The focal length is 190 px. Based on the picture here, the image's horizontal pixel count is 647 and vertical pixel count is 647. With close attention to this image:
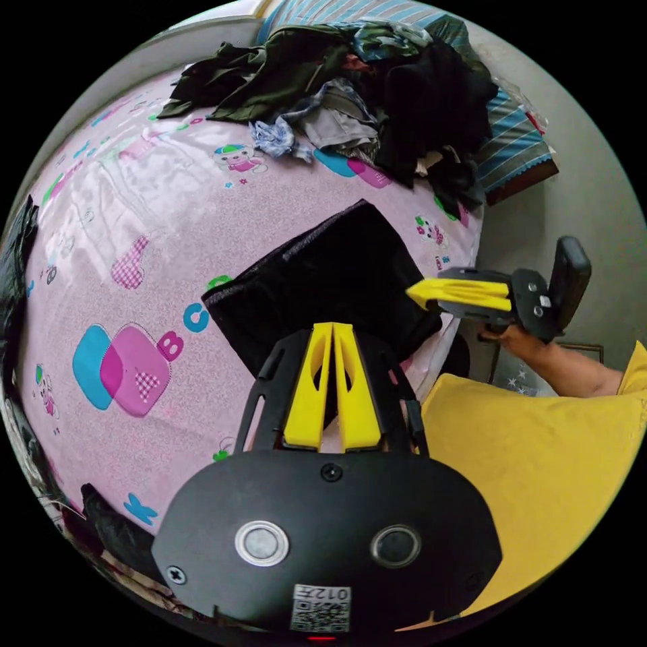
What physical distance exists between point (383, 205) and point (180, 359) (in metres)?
0.48

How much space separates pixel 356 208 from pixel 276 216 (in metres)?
0.13

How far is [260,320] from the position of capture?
0.681 ft

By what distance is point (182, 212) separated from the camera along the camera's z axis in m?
0.21

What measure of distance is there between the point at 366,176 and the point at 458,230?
355 millimetres

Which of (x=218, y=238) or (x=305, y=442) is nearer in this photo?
(x=305, y=442)

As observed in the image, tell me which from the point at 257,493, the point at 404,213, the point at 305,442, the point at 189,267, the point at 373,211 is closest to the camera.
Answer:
the point at 257,493

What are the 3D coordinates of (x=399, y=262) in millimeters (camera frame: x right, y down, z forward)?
(123, -112, 292)

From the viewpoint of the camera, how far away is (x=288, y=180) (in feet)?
0.93

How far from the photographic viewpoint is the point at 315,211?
0.30 m

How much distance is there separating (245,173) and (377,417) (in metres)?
0.40

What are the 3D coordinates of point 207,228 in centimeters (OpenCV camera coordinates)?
(-17.9, -15.1, 22.8)

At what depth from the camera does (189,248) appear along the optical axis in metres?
0.22

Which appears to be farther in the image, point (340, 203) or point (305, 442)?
point (340, 203)

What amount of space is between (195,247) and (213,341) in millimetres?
139

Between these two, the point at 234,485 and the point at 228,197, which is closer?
the point at 234,485

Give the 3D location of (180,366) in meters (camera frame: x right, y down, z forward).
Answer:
(-0.196, 0.050, 0.207)

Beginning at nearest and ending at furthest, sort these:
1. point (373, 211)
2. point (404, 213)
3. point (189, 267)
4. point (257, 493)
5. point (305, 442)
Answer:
point (257, 493), point (305, 442), point (189, 267), point (373, 211), point (404, 213)

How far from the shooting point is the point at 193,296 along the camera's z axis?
0.707 ft

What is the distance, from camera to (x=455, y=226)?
471 millimetres

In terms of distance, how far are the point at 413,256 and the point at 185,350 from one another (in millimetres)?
451

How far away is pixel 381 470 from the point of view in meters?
0.05

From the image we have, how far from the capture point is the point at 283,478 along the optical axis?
0.145 feet
